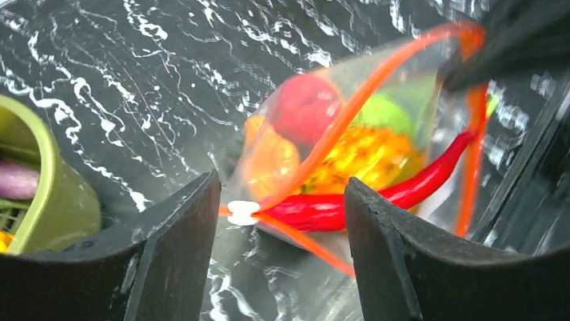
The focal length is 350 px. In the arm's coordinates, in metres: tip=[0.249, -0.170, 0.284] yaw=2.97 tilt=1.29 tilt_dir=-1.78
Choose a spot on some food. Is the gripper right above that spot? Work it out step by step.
Food: at (5, 178)
Where the gripper would land: (254, 254)
Error right in the picture ≈ -0.255 m
Error up in the picture ≈ 0.061 m
Picture right, in the arm's axes = (cos(yaw), sin(yaw)) = (cos(2.97), sin(2.97)) = (-0.985, 0.171)
Picture up, in the arm's axes = (-sin(yaw), cos(yaw)) = (-0.171, -0.985)
Move = error right × picture right + error up × picture up = -0.255 × (-0.985, 0.171) + 0.061 × (-0.171, -0.985) = (0.241, -0.104) m
Target = tip + move = (0.249, -0.170) + (0.241, -0.104) = (0.490, -0.274) m
Length of the move = √(0.241² + (-0.104)²) = 0.262 m
Lined up (within 0.02 m)? 0.262 ≥ 0.02, so no
